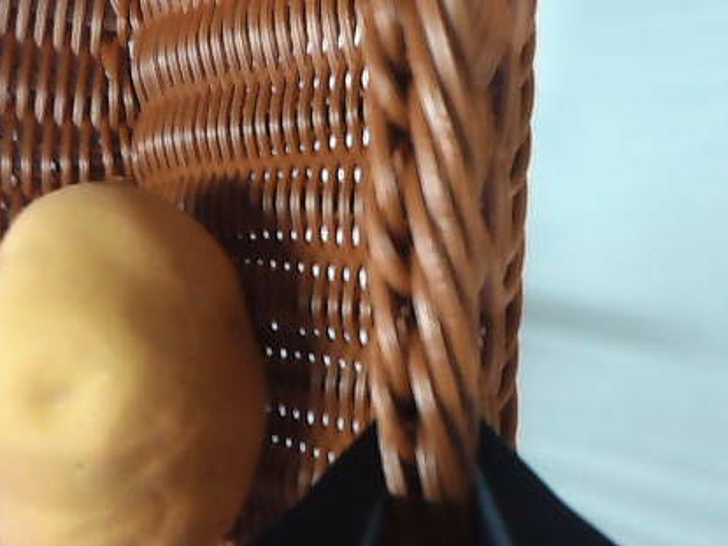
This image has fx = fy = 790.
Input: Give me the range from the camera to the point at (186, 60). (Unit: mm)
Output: About 221 mm.
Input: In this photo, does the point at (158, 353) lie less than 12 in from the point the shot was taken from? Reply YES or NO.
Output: YES
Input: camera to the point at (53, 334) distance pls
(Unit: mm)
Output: It's about 157 mm away.
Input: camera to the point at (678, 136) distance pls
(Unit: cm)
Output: It's about 30.2 cm away.
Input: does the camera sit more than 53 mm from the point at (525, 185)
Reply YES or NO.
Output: YES
